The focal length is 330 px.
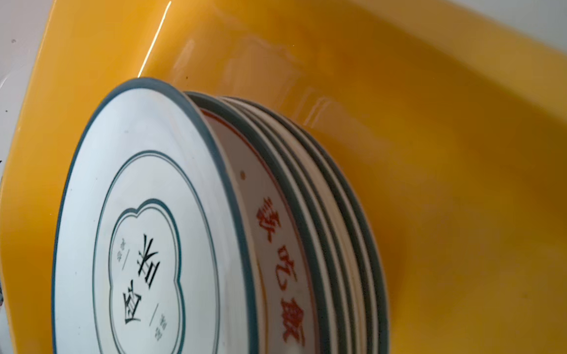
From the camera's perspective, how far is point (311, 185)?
105mm

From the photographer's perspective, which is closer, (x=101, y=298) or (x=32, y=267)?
(x=101, y=298)

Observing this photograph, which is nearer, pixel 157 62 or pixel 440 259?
pixel 440 259

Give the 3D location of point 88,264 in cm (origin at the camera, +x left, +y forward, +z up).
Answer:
(10.7, 16.5, -4.5)

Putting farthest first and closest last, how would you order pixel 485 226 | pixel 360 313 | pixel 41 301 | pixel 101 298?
pixel 41 301 → pixel 101 298 → pixel 485 226 → pixel 360 313

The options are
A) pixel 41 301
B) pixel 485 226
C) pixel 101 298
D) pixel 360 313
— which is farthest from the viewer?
pixel 41 301

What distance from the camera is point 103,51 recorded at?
210 mm

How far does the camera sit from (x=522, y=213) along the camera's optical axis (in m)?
0.12

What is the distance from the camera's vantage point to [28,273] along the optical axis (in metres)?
0.21

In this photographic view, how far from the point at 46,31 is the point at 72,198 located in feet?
0.33

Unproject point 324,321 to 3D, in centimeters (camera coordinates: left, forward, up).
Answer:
(-1.0, 9.1, -3.6)

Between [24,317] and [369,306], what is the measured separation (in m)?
0.22

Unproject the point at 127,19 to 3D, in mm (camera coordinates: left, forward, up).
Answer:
(103, 207, 97)

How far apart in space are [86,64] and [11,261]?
14.6 cm

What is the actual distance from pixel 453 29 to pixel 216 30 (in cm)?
16.1

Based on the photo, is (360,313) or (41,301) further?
(41,301)

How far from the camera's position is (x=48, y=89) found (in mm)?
204

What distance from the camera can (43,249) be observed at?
231 millimetres

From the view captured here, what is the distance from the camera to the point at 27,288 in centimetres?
20.7

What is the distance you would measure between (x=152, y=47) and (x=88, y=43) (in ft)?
0.14

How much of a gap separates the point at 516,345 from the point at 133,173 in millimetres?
149

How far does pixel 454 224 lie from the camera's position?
0.13 meters

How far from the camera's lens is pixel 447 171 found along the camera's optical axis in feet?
0.43
